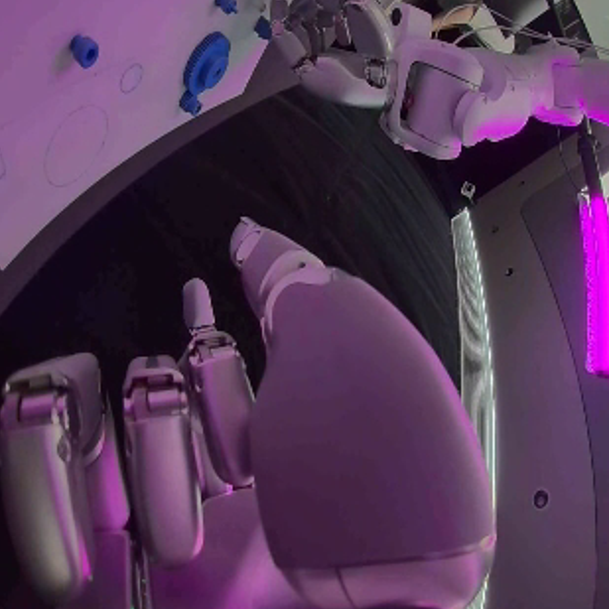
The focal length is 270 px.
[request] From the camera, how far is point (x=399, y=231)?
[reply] roughly 1.49 m
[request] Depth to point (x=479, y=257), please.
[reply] roughly 2.11 m
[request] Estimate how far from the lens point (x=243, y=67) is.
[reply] roughly 0.32 m
